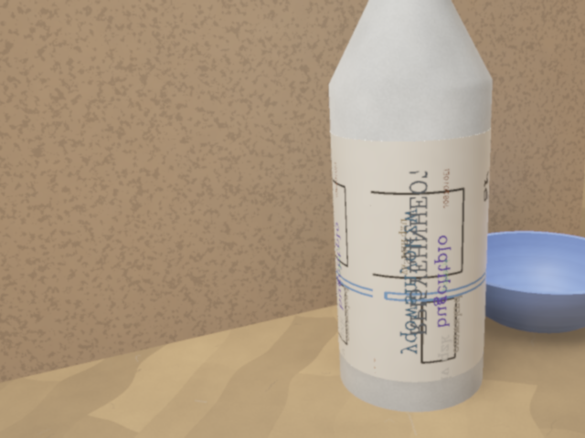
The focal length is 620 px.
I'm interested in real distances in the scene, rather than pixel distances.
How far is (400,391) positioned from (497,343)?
0.083 metres

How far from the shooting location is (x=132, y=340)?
1.123 feet

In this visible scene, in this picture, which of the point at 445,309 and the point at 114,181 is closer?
the point at 445,309

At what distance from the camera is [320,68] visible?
0.344 m

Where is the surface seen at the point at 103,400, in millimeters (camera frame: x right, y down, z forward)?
(-89, 86, 299)

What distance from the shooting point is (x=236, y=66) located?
327 millimetres

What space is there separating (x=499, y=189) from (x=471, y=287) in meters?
0.169

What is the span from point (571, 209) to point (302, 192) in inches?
8.43

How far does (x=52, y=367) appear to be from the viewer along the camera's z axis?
0.329m

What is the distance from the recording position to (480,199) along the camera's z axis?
25.6 cm

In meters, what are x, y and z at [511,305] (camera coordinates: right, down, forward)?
(0.111, 0.044, 0.310)

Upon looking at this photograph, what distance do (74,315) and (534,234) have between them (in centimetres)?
27.5

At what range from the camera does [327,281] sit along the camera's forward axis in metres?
0.379

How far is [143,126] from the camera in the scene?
31.7 cm

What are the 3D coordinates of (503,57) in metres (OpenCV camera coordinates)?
(0.133, -0.103, 0.388)

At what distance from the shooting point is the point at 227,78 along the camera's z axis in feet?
1.071

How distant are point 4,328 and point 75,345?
3.5 cm

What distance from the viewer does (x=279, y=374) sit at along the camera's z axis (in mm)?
311

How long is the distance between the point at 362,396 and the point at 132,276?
0.137 metres
